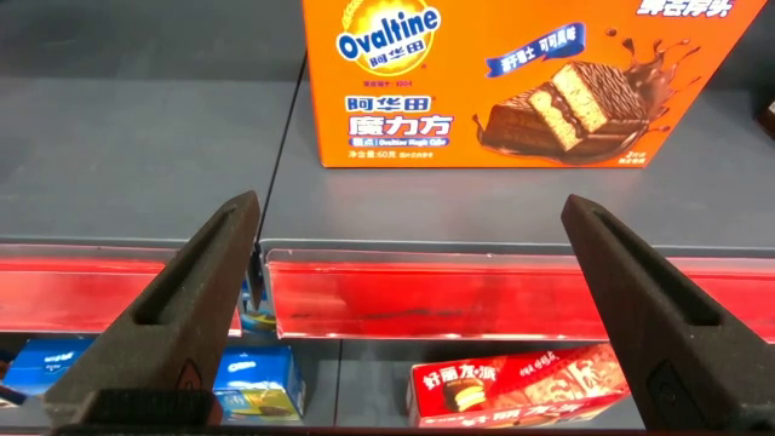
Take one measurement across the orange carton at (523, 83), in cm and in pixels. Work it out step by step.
True span ≈ 18.0 cm
Edge pixels: (313, 83), (705, 83)
Span in the image = 705 - 313 = 392 px
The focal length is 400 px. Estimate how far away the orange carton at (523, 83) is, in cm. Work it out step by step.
Depth = focal length * true span / span in the image = 400 * 18.0 / 392 = 18.4 cm
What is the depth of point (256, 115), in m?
0.247
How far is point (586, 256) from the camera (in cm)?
11.1
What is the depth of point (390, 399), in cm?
54.3
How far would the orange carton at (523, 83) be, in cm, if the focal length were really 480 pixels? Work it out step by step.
Depth = focal length * true span / span in the image = 480 * 18.0 / 392 = 22.0 cm
